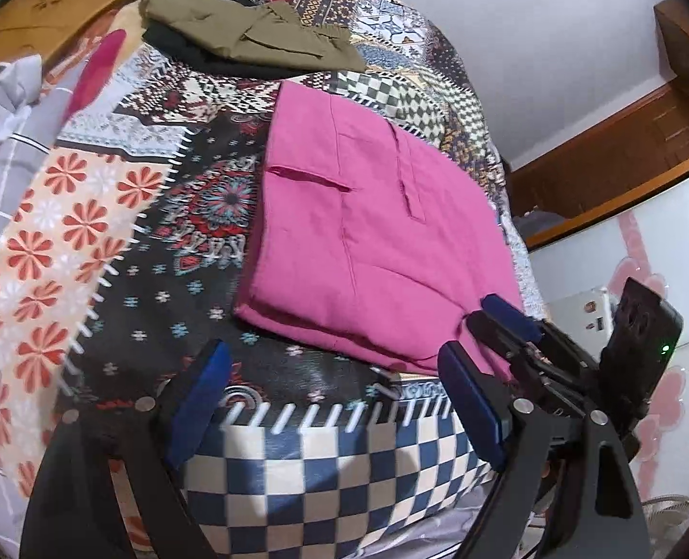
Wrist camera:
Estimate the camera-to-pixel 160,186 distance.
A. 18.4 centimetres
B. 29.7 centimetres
A

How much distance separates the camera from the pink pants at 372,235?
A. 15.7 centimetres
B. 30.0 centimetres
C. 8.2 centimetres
A

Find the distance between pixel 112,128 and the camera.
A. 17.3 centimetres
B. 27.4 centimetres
A

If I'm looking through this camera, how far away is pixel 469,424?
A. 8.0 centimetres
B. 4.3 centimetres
A

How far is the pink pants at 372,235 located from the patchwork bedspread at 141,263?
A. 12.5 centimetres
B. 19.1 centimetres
A

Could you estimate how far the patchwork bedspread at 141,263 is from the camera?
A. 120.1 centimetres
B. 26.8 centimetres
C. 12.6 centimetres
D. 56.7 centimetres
C

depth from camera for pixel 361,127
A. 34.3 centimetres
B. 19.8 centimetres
B

